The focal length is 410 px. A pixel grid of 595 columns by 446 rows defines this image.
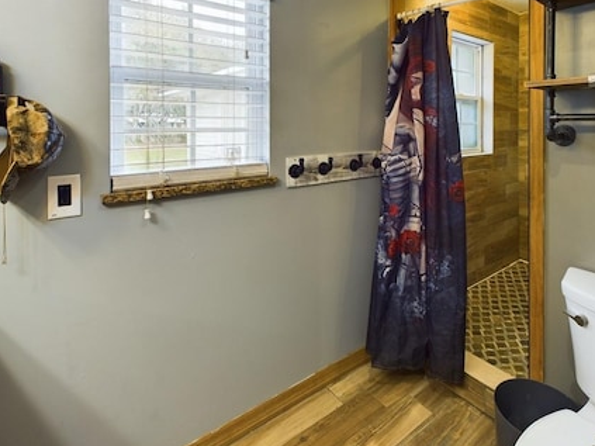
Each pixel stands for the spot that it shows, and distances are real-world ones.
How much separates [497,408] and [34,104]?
174cm

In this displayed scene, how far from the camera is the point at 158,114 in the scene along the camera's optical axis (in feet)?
4.96

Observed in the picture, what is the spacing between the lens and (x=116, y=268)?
148 centimetres

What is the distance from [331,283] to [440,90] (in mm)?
1058

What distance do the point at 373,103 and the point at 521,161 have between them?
6.88 ft

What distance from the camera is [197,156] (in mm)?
1612

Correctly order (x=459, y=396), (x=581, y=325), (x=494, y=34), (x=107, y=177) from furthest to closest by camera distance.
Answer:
(x=494, y=34)
(x=459, y=396)
(x=107, y=177)
(x=581, y=325)

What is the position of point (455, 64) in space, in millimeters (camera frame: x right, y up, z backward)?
(1202, 1203, -2936)

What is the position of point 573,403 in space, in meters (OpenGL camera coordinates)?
(1.03, -0.67, -1.37)

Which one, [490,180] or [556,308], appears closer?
[556,308]

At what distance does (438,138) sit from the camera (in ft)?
6.03

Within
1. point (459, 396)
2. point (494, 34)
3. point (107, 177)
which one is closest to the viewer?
point (107, 177)

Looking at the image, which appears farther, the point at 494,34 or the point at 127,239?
the point at 494,34

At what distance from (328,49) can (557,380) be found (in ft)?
5.62

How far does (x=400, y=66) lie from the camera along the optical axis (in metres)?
1.91

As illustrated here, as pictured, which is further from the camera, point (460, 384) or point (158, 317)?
point (460, 384)

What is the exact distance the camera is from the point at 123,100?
56.7 inches

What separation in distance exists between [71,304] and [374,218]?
1.37m

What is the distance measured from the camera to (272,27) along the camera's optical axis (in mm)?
1693

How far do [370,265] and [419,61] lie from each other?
1045mm

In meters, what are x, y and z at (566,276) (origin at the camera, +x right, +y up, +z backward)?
(0.94, -0.19, -1.30)

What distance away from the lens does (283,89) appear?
5.75 feet

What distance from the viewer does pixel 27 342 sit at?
1355mm
